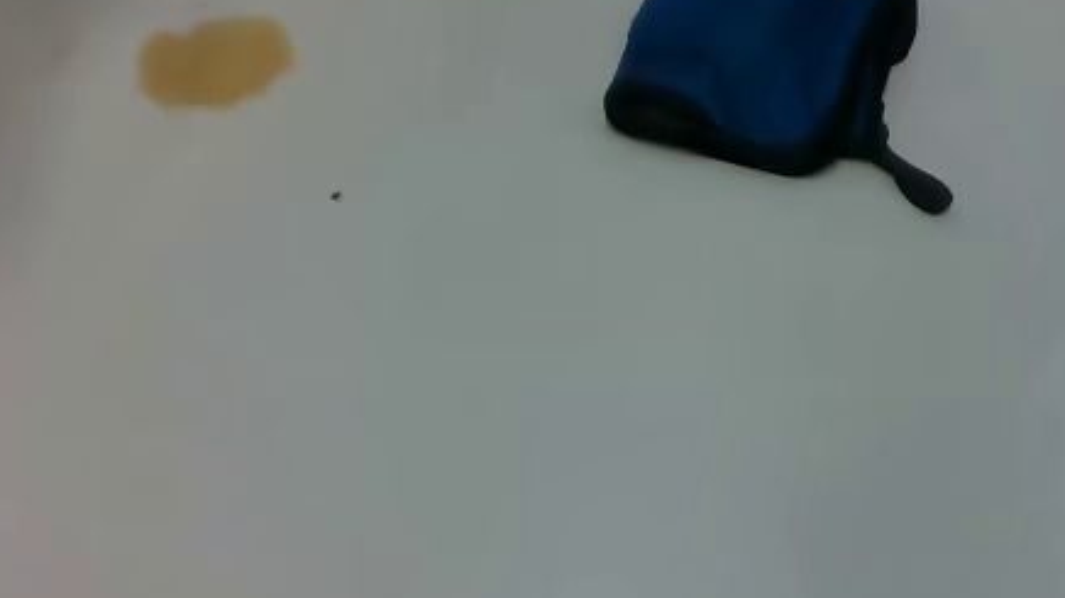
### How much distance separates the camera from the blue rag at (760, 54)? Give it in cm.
About 62.4cm.

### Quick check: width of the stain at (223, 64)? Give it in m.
Best guess: 0.064m.

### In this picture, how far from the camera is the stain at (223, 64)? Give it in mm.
Looks like 637mm.

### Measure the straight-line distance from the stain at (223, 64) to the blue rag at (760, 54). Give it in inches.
approx 9.0in

